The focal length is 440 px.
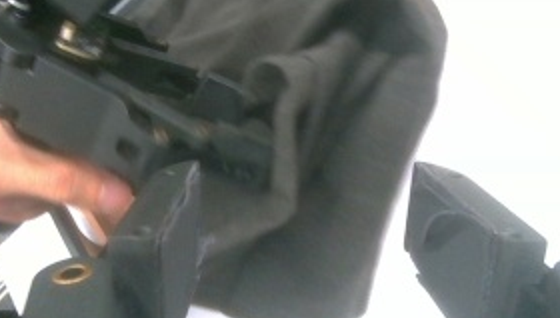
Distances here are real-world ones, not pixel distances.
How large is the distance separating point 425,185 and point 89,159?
0.128 metres

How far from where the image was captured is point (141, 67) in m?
0.205

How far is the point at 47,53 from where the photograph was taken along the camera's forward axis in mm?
159

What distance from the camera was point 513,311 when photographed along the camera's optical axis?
0.238 feet

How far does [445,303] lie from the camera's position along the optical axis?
0.085 meters

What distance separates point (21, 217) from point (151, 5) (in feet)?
0.689

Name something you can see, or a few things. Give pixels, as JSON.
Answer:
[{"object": "cloth", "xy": [333, 195]}]

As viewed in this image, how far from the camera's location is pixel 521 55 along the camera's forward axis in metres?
0.299

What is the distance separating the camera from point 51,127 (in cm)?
16.2

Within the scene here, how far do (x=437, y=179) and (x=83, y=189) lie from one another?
144 mm

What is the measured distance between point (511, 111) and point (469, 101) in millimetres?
26

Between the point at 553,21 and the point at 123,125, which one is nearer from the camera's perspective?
the point at 123,125

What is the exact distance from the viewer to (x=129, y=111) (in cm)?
16.1

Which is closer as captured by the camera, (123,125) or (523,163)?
(123,125)

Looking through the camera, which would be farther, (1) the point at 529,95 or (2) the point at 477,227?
(1) the point at 529,95

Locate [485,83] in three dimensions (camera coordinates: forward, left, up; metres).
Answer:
(0.299, -0.139, 0.052)

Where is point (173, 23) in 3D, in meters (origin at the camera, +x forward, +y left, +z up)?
(0.345, 0.086, 0.109)

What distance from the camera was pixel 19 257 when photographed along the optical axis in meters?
0.371
